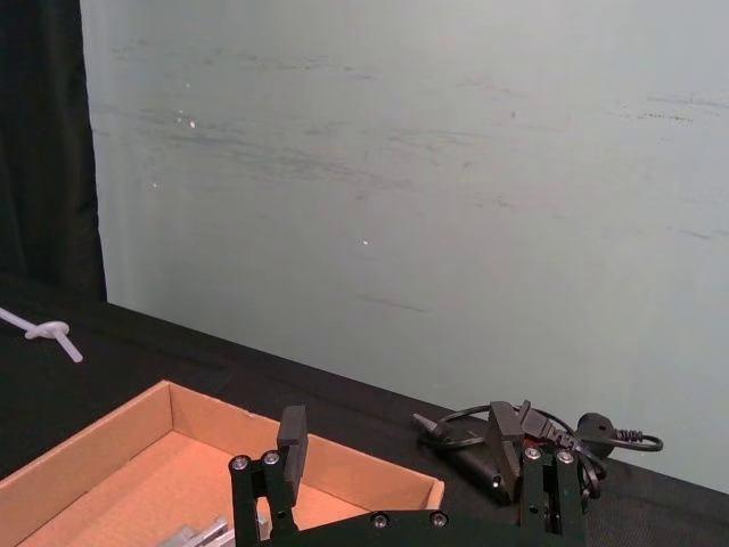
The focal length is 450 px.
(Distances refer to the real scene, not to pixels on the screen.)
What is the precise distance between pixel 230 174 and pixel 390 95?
0.968ft

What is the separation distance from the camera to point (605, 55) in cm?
52.4

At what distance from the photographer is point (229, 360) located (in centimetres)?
41.6

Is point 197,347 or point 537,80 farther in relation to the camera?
point 537,80

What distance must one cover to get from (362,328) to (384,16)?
45.7cm

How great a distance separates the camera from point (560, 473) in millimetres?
128

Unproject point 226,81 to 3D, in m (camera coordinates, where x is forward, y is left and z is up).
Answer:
(0.695, 0.214, 0.301)

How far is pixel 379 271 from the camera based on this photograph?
0.698 meters

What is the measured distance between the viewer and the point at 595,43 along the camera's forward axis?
524mm

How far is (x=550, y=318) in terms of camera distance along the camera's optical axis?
63.2cm

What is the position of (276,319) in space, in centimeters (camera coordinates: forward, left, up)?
(79.1, 15.4, -7.9)

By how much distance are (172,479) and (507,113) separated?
1.782 feet

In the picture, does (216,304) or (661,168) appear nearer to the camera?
(661,168)

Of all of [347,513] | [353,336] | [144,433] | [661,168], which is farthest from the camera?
[353,336]

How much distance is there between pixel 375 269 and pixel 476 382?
236 mm

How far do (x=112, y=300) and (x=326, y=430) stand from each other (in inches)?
29.76

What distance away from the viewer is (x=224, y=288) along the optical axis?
81.0 centimetres

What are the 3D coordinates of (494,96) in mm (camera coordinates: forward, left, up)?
(576, -170, 230)

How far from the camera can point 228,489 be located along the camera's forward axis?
278mm

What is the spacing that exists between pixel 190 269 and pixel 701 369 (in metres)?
0.811

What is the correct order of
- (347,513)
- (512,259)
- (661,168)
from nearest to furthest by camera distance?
(347,513) < (661,168) < (512,259)

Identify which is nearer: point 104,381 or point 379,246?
point 104,381

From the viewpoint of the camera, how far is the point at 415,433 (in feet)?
1.154
